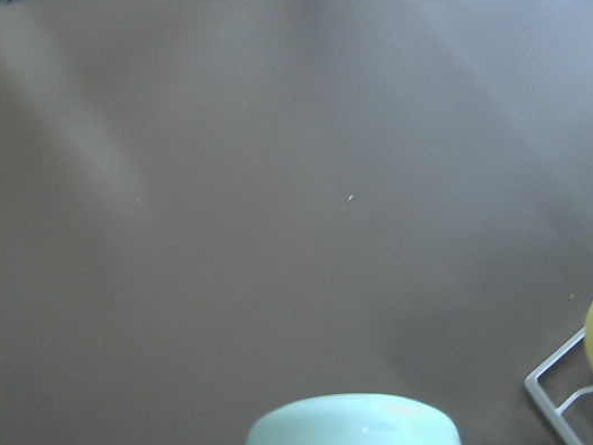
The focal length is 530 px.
How far does the camera sit from the point at (248, 398)? -> 0.361 m
How far does the camera sit from the point at (380, 225)? -> 0.419 m
How far does the camera sit from the point at (439, 354)? -> 0.384 m
How far does the camera sit from the point at (92, 117)? -> 0.432 m
